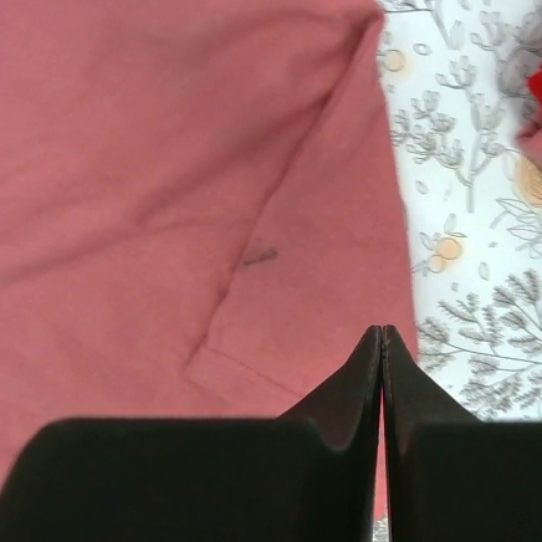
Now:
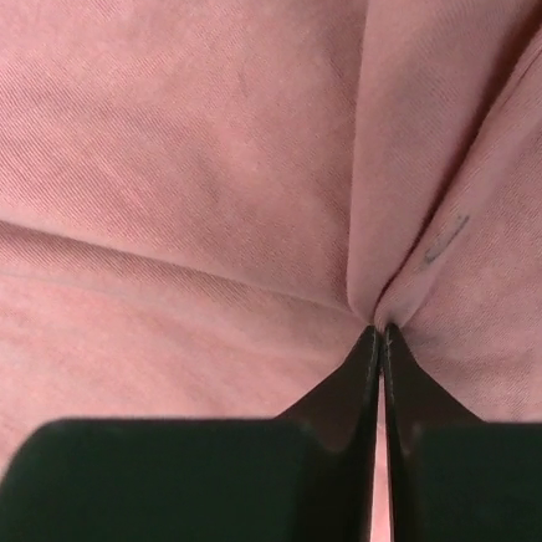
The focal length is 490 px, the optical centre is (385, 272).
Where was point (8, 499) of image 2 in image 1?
on the gripper
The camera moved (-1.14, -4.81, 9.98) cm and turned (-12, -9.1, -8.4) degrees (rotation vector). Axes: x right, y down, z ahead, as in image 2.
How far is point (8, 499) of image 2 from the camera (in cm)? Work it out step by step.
Same point in image 1: it moves with the camera, so can't triangulate
Estimated depth ≈ 3.1 cm
